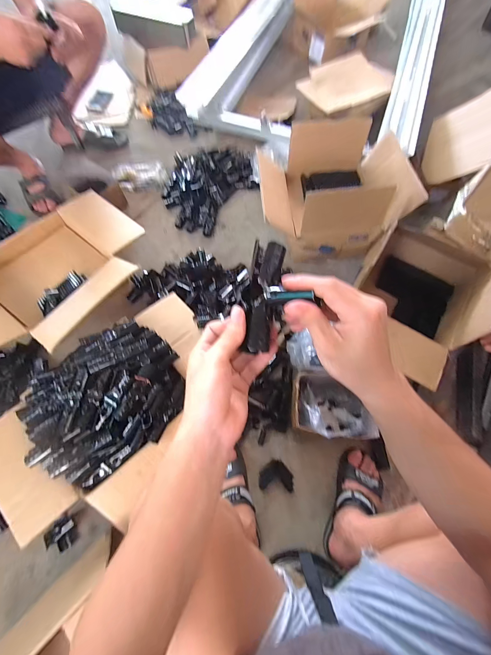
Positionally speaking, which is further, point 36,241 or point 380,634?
point 36,241

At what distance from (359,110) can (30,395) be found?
156.0 centimetres

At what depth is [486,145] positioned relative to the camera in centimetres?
91.8

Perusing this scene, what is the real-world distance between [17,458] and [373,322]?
74.9 cm

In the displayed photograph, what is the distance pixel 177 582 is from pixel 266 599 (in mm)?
243

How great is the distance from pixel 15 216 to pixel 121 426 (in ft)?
3.344

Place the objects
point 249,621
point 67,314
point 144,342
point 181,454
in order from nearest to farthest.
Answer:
1. point 181,454
2. point 249,621
3. point 144,342
4. point 67,314

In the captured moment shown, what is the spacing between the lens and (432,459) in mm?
274

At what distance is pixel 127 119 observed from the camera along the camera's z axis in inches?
50.11

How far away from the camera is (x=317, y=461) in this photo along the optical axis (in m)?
0.711

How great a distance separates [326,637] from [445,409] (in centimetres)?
69.1

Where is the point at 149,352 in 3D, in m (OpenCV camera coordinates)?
(-0.218, 0.057, 0.611)

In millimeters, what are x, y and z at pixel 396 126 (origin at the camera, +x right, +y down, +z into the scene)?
(557, -741, 991)

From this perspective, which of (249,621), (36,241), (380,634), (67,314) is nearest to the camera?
(249,621)

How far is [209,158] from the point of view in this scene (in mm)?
1079

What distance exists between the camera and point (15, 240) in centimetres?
81.6

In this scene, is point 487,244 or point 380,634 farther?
point 487,244

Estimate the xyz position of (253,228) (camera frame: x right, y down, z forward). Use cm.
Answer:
(3.2, -38.2, 103.3)

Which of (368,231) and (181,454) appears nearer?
(181,454)

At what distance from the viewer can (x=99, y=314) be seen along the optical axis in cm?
82.8

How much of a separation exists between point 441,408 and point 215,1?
2.254 m

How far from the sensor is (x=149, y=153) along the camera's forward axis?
1.182 metres

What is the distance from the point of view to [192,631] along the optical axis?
0.281m
